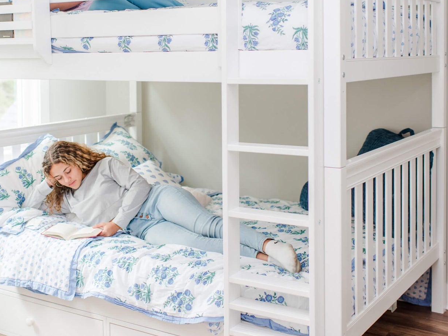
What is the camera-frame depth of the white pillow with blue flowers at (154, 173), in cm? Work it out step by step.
Opposite edges: (143, 162), (179, 186)
Real span across the view ≈ 23.5 cm
Span in the image = √((179 - 143)² + (186 - 162)²) = 43 px
Focal length ≈ 610 px
Depth = focal length · real span / span in the image = 610 · 23.5 / 43 = 333.4 cm
